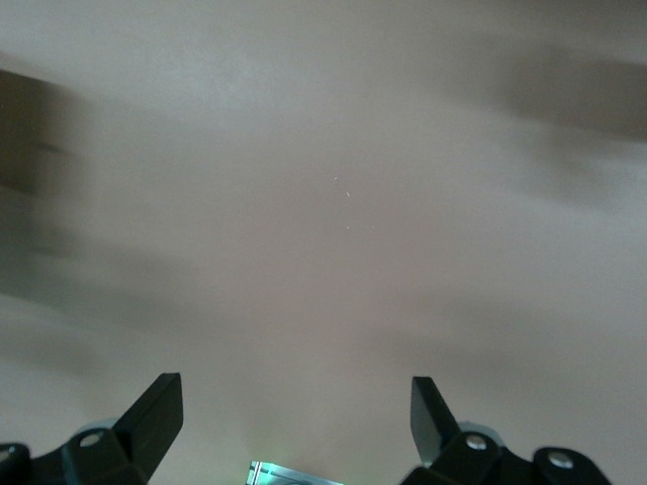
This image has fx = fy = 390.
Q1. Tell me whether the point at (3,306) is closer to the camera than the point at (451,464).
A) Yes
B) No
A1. B

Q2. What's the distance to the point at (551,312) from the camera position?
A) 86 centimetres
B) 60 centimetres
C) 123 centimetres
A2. B

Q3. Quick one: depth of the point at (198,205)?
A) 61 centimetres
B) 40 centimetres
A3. A

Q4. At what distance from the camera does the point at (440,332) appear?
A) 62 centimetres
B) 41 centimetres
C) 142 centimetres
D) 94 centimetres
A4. A

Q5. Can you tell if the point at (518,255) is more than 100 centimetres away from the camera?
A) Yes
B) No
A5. B

